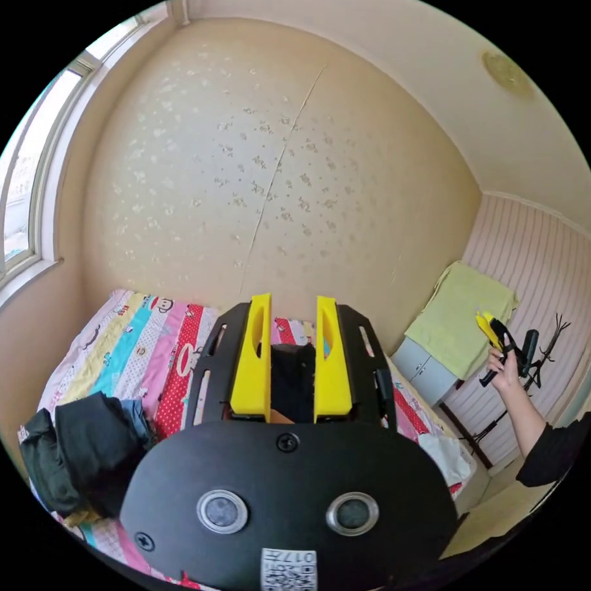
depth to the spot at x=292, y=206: 49.8 inches
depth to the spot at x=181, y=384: 29.9 inches
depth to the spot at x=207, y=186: 40.5 inches
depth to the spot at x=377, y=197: 55.6 inches
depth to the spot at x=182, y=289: 50.9 inches
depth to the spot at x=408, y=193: 57.9 inches
